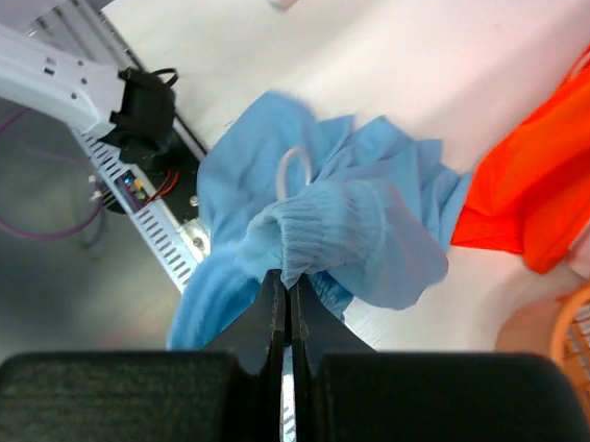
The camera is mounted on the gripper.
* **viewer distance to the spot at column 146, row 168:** 20.5 inches.
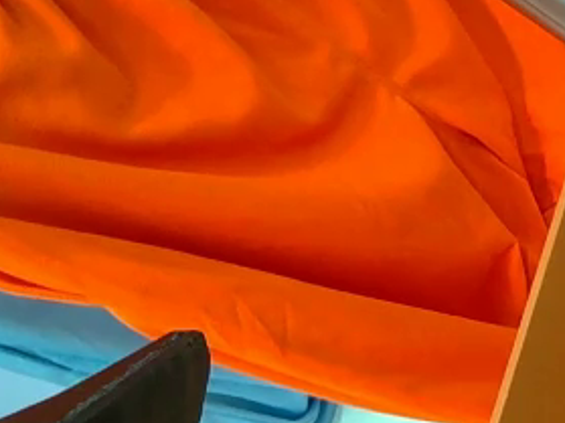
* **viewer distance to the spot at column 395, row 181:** 17.2 inches.
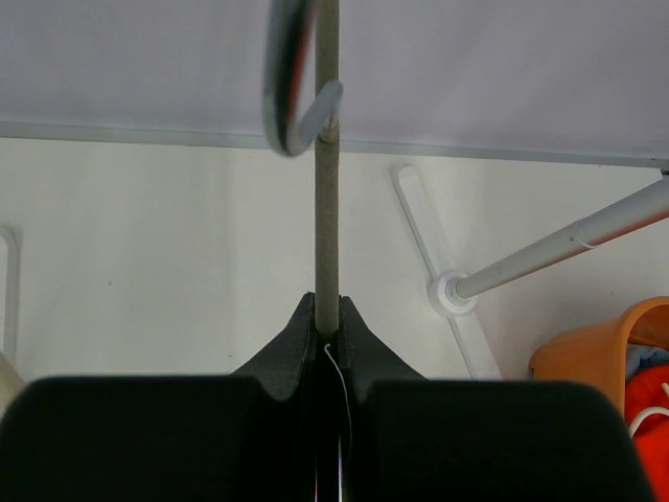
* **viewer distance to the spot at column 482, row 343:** 20.2 inches.
